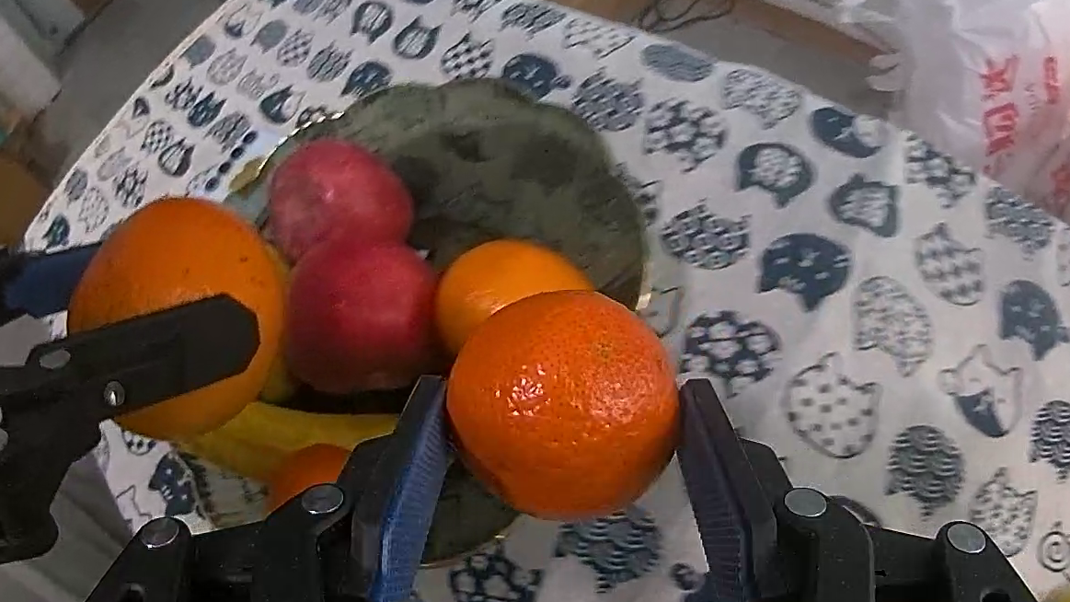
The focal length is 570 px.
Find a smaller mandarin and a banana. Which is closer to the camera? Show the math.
Smaller mandarin: at (564, 403), depth ≈ 10.0 cm
Banana: at (282, 430), depth ≈ 20.8 cm
Depths: 10.0 < 20.8
Answer: smaller mandarin
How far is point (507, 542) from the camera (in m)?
0.20
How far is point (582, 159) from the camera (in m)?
0.25
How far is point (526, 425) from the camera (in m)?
0.10
